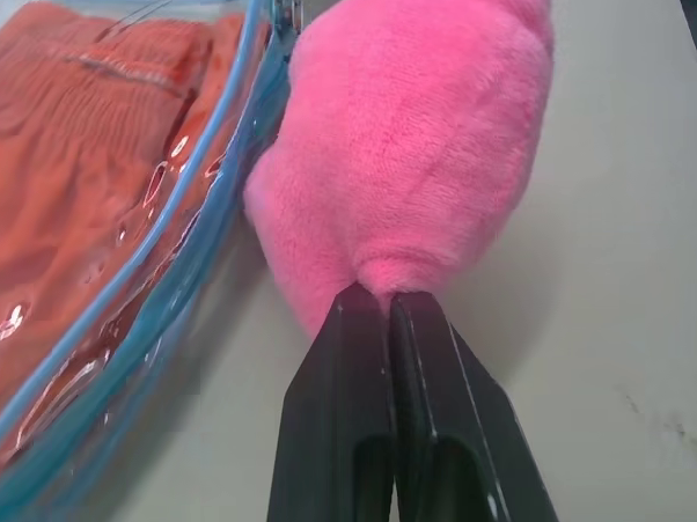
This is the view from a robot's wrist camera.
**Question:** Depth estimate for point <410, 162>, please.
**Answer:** Estimated at 9.1 cm.

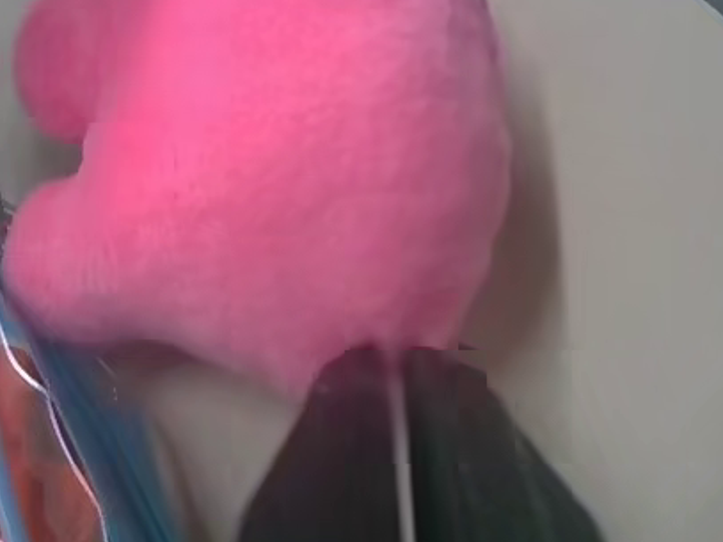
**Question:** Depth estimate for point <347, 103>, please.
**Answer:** Estimated at 9.4 cm.

